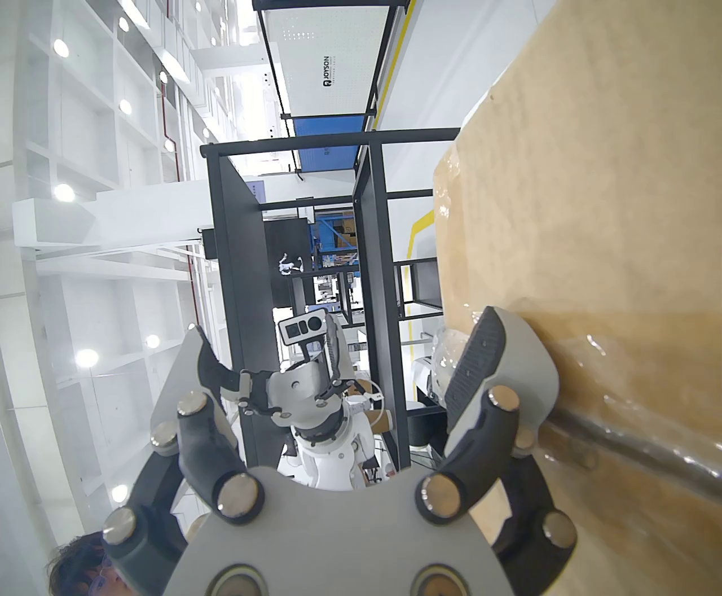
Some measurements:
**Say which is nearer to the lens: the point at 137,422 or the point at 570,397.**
the point at 570,397

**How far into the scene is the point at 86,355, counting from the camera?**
around 3.07 m

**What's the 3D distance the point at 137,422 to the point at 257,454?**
around 4.37 m

